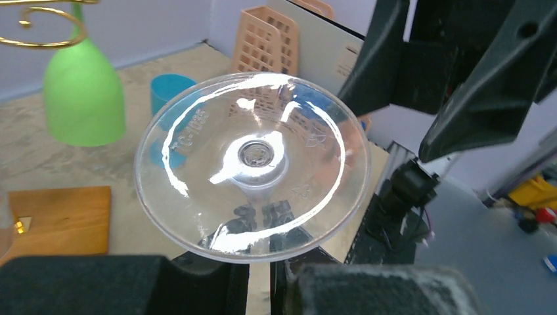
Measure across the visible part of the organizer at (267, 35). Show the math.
True size ≈ 12.3 cm
Opposite edges: (237, 38), (298, 41)
Apparent size = √((298 - 237)² + (41 - 38)²) = 61 px
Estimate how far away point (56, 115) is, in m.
0.299
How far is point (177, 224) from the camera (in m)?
0.069
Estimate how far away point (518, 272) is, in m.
0.640
